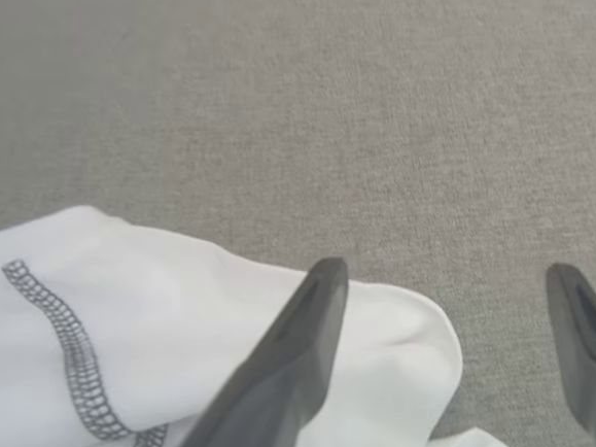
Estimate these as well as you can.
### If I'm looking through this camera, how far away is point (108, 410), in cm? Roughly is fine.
15 centimetres

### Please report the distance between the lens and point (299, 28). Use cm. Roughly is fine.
25 centimetres

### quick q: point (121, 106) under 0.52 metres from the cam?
Yep

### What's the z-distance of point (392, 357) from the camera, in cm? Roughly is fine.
15 centimetres

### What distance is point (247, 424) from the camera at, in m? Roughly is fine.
0.07 metres

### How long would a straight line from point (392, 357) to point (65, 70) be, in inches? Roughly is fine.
8 inches

